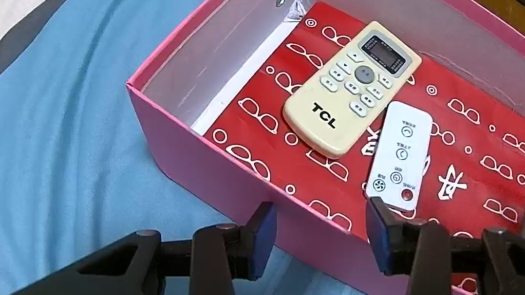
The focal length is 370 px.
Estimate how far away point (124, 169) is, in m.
0.228
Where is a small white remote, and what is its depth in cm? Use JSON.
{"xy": [395, 175], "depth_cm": 25.1}
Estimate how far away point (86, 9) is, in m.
0.274
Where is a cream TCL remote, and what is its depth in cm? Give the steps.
Position in the image: (355, 85)
Edge pixels: (323, 65), (379, 114)
Apparent span = sqrt((379 - 323)**2 + (114 - 65)**2) = 74 px
Real span ~ 5.5 cm
Distance = focal length * real span / apparent span = 370 * 5.5 / 74 = 27.5 cm
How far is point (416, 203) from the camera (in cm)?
24.4
